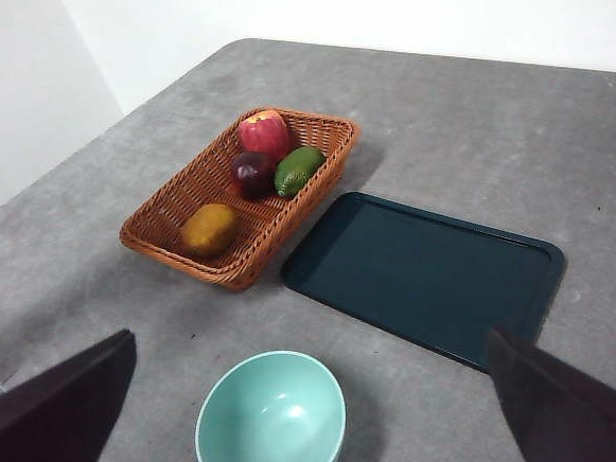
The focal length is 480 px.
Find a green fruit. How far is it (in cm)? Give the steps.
Position in the image: (303, 161)
Edges: (275, 190), (317, 148)
Apparent size = √((317 - 275)² + (190 - 148)²) = 59 px
Physical size ≈ 7.6 cm
Distance = focal length × physical size / apparent size = 480 × 7.6 / 59 = 61.8 cm
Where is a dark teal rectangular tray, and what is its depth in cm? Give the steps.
Position in the image: (433, 278)
Edges: (315, 227), (543, 318)
Apparent size = √((543 - 315)² + (318 - 227)²) = 245 px
Physical size ≈ 26.7 cm
Distance = focal length × physical size / apparent size = 480 × 26.7 / 245 = 52.3 cm
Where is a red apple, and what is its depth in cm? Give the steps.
Position in the image: (263, 131)
Edges: (242, 145), (287, 130)
Apparent size = √((287 - 242)² + (145 - 130)²) = 47 px
Physical size ≈ 6.5 cm
Distance = focal length × physical size / apparent size = 480 × 6.5 / 47 = 66.4 cm
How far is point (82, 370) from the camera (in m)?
0.099
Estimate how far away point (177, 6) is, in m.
1.104
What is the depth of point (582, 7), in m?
0.666
